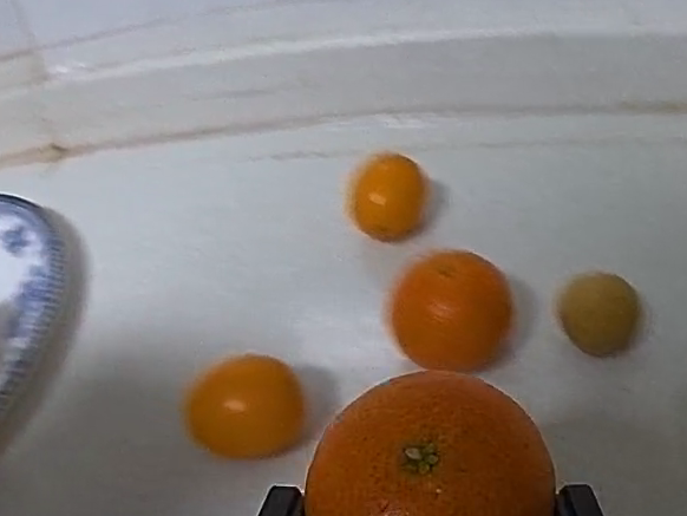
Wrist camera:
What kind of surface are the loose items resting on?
A smooth, whitish surface
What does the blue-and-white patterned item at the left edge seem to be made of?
Glazed ceramic
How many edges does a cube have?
Twelve
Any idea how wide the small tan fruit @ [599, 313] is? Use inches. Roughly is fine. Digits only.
1
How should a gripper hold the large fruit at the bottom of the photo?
Grip it gently but firmly around its sides so the skin isn't bruised.
